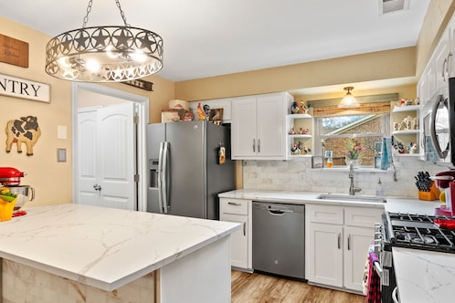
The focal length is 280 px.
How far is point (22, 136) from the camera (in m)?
2.320
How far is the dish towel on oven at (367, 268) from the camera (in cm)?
167.9
